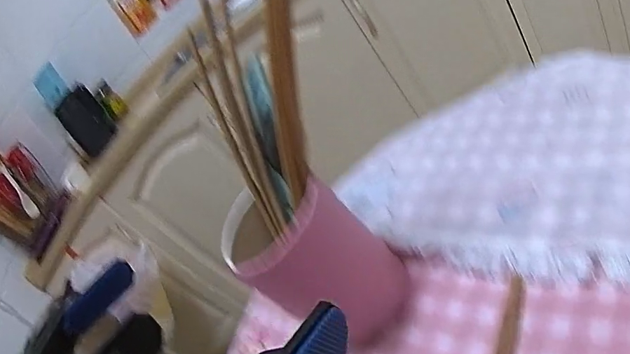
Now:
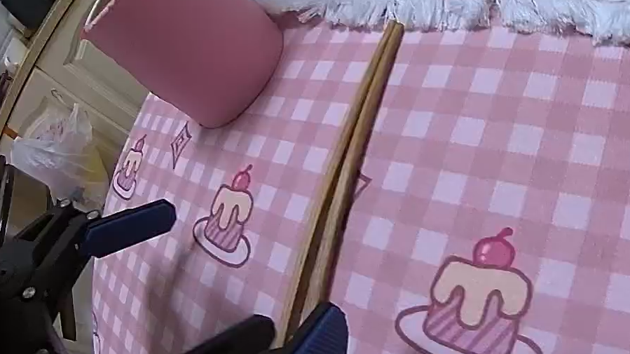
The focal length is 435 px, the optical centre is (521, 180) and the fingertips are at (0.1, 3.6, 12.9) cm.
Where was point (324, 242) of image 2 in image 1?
out of view
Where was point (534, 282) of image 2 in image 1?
out of view
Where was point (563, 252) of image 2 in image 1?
out of view
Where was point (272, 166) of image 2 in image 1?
out of view
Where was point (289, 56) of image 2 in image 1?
[419, 290]
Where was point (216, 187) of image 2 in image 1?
out of view
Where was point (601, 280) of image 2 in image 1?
out of view
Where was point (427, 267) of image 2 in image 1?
out of view
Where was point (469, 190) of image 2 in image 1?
out of view
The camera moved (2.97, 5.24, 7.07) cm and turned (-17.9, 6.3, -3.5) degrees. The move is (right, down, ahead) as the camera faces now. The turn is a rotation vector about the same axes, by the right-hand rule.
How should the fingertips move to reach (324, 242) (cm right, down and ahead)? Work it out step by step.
Same point in image 1: out of view, so can't triangulate
Depth ≈ 16.6 cm
Right of the camera ≈ -8.2 cm
Down from the camera ≈ 2.6 cm
Offset = (right, down, depth) − fingertips = (-8.2, 2.6, 16.6) − (0.1, 3.6, 12.9) = (-8.3, -1.0, 3.7) cm
Between the fingers? no
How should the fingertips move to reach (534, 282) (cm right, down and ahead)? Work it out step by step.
Same point in image 1: out of view, so can't triangulate
Depth ≈ 14.5 cm
Right of the camera = (x − centre x) × depth ÷ focal length = (534 − 521) × 14.5 ÷ 435 = 0.4 cm
Down from the camera = (y − centre y) × depth ÷ focal length = (282 − 180) × 14.5 ÷ 435 = 3.4 cm
Offset = (right, down, depth) − fingertips = (0.4, 3.4, 14.5) − (0.1, 3.6, 12.9) = (0.3, -0.2, 1.6) cm
Between the fingers? no
